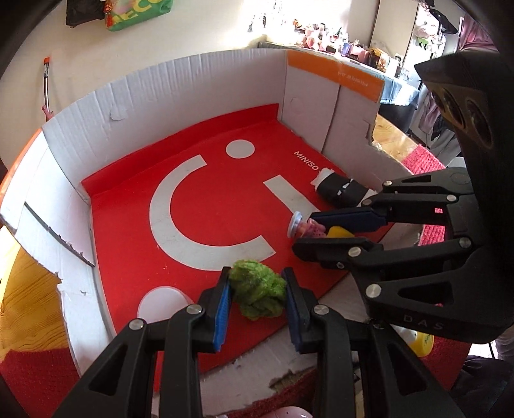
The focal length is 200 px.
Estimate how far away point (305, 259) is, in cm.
13.2
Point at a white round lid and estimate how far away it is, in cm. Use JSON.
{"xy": [162, 304], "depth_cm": 10.4}
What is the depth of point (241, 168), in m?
0.195
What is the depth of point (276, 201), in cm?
17.2
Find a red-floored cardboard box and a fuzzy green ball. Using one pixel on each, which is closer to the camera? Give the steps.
Red-floored cardboard box: at (199, 93), depth ≈ 16.7 cm
Fuzzy green ball: at (259, 293), depth ≈ 9.6 cm
Compare the depths: 9.6 < 16.7
Closer to the camera: fuzzy green ball
